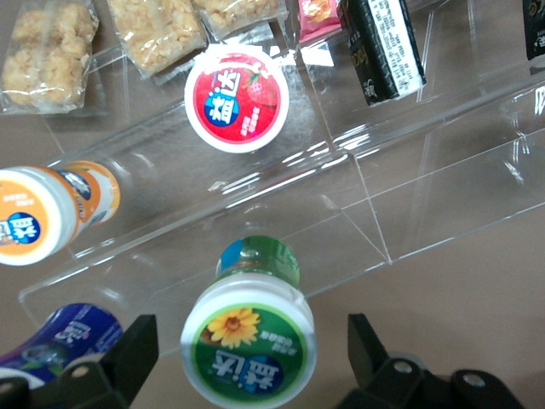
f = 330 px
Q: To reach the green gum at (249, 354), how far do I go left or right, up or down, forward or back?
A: Travel 0.0 inches to the left, 0.0 inches down and 1.1 inches back.
